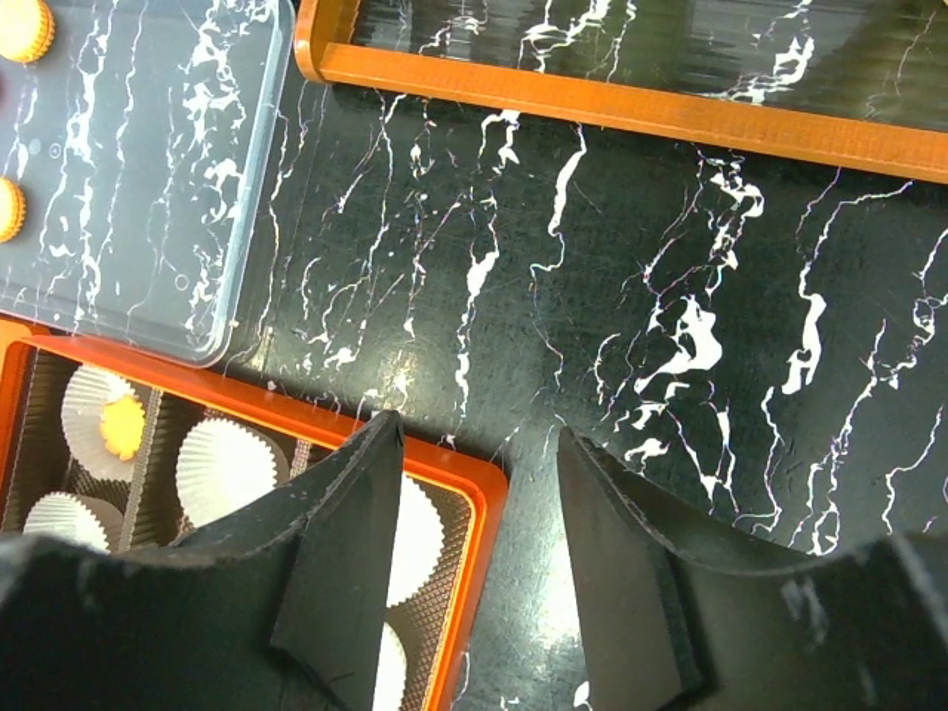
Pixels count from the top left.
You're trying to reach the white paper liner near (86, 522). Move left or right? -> left
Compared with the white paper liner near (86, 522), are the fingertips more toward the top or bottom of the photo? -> top
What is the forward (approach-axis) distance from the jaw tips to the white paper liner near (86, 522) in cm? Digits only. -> 7.9
